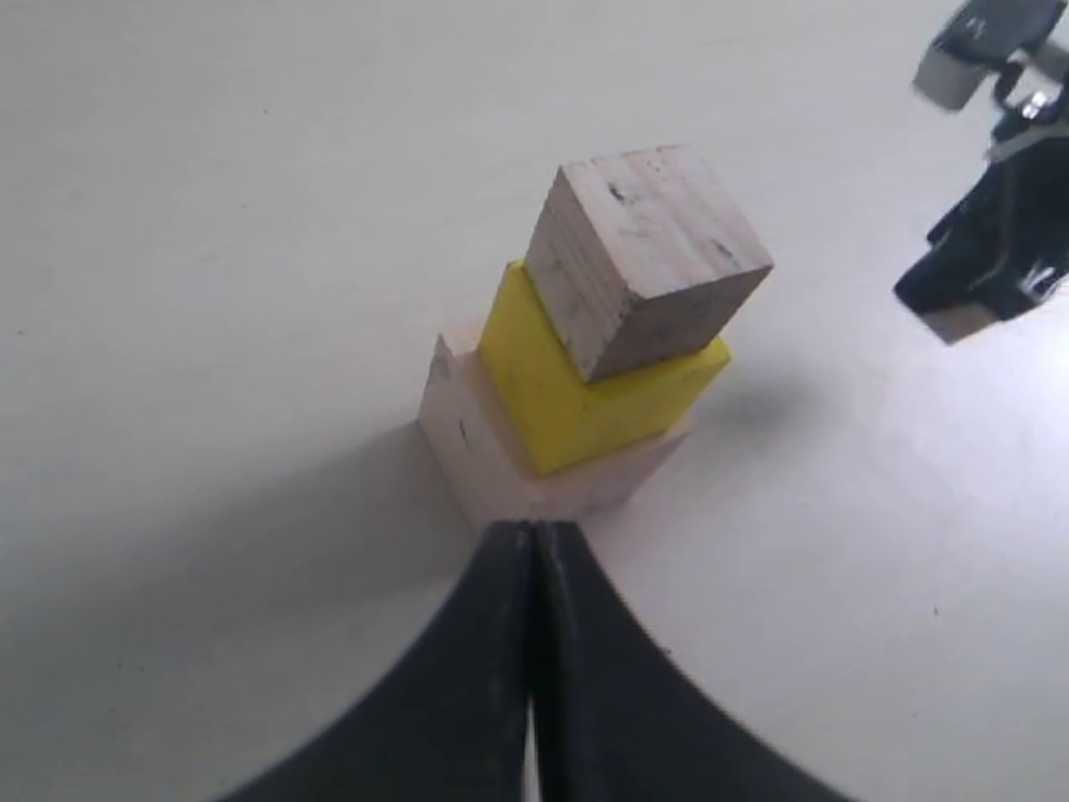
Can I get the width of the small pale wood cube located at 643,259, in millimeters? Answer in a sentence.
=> The breadth of the small pale wood cube located at 643,259 is about 66 mm.
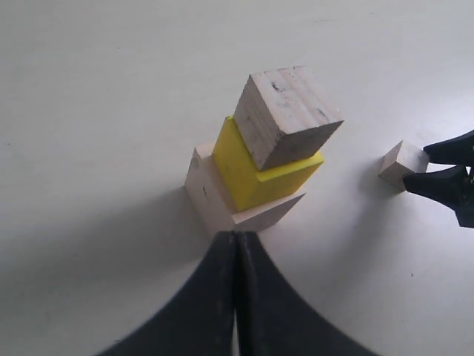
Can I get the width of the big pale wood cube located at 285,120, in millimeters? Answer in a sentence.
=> The breadth of the big pale wood cube located at 285,120 is about 62 mm.
